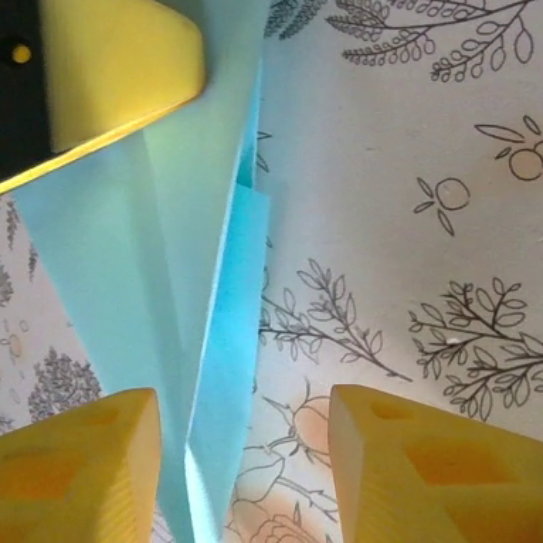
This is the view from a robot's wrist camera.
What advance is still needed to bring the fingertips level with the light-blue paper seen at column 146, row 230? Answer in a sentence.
The fingertips would draw even with the light-blue paper seen at column 146, row 230 after a forward move of 2.2 inches.
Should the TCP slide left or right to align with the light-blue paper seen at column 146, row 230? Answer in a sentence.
To reach the light-blue paper seen at column 146, row 230, the hand has to go left.
